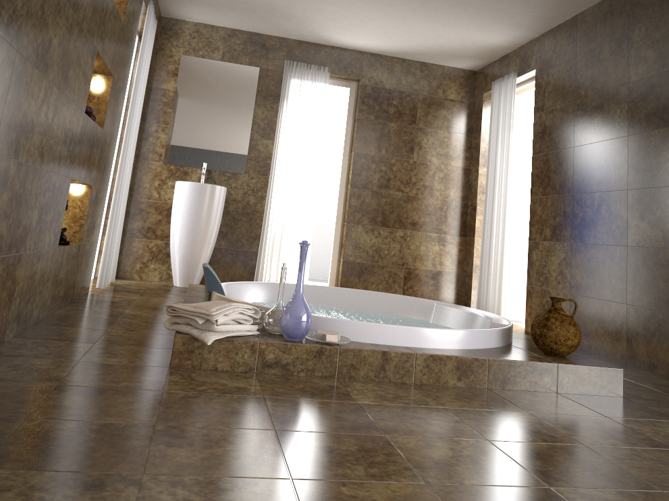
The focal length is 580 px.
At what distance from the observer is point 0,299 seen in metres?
2.33

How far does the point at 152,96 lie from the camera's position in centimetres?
538

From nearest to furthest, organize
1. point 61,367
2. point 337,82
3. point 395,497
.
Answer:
1. point 395,497
2. point 61,367
3. point 337,82

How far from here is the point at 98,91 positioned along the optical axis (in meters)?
3.61

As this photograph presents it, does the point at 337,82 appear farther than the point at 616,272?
Yes

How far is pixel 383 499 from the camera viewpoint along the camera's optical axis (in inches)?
57.5

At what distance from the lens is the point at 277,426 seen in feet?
6.15

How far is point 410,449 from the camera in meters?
1.82

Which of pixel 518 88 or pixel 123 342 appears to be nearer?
pixel 123 342

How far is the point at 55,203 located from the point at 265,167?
293 centimetres

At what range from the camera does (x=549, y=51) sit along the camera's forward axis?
4.70 metres

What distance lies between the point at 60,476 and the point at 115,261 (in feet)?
12.1

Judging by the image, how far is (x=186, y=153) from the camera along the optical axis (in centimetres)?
547

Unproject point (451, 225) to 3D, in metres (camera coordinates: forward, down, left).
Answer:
(6.07, -0.26, -1.20)

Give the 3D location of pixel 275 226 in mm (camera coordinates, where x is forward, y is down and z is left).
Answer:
(5640, -233, 559)

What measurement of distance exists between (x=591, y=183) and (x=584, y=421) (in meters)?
2.28

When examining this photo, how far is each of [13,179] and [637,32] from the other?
12.3 ft

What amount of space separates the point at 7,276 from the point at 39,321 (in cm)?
72

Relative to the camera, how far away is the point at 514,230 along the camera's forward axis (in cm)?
585

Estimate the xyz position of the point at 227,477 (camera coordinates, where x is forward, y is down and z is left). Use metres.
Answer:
(1.48, 0.50, 0.24)

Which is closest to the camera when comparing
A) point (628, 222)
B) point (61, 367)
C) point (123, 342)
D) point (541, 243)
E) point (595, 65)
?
point (61, 367)

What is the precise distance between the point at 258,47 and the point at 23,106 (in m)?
3.79

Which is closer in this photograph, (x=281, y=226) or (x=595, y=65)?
(x=595, y=65)
